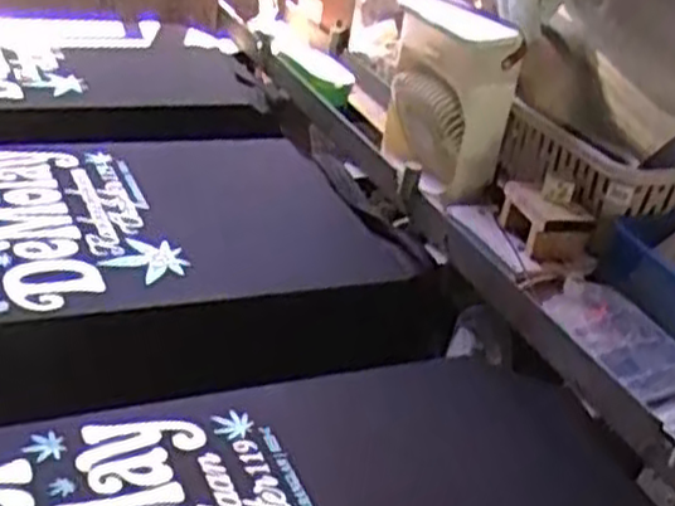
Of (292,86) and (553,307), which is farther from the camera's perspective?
(292,86)

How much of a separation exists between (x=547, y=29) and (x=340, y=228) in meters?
0.430

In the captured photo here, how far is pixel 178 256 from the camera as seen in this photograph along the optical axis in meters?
1.150

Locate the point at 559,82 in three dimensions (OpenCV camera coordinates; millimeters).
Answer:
(335, -257, 1400)

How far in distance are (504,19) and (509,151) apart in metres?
0.201

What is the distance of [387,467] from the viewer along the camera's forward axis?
101.9 cm

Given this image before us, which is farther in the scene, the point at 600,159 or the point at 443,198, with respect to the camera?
the point at 443,198

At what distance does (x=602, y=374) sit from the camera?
3.420 feet

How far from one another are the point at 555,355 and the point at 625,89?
371mm

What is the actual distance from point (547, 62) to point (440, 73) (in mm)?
165

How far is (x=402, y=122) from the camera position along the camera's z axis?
153.4 cm

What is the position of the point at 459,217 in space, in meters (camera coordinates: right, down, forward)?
(0.177, -0.052, 1.359)

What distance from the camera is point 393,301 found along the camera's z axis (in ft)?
4.189

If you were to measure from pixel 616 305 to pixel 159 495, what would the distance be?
63.6cm

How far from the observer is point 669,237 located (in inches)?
51.16

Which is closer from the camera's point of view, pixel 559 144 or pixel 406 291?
pixel 406 291

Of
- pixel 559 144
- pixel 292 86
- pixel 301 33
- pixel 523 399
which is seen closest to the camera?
pixel 523 399

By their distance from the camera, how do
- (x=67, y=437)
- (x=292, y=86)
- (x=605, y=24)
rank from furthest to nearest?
(x=292, y=86), (x=605, y=24), (x=67, y=437)

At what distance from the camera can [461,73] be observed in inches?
56.72

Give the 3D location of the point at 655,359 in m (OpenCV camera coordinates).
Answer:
(0.366, 0.123, 1.069)

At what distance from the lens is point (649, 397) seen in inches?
39.11

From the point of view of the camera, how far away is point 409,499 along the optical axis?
3.405 feet

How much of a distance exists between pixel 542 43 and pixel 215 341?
0.669 m
